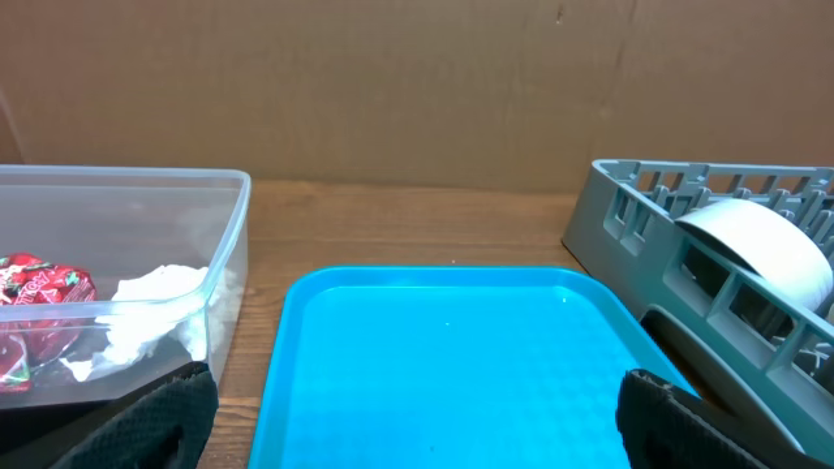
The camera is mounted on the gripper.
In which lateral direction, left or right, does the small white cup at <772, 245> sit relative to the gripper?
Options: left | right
right
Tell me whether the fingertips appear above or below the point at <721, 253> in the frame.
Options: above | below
below
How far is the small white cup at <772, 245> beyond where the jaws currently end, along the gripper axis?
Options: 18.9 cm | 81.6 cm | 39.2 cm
18.9 cm
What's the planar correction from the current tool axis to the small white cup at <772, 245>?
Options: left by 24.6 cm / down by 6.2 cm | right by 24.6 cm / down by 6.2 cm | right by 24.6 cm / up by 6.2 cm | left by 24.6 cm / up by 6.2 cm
right by 24.6 cm / down by 6.2 cm
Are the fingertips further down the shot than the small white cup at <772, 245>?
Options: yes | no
yes
